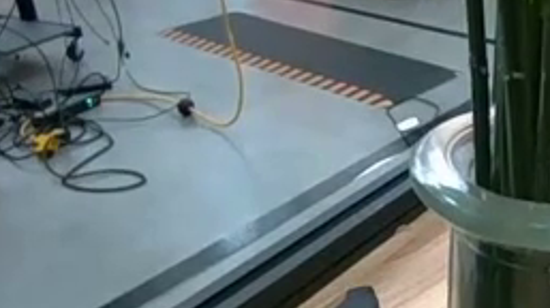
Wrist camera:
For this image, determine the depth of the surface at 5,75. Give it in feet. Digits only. 10.2
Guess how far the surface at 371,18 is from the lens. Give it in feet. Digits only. 11.5
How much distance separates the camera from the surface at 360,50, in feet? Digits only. 10.2
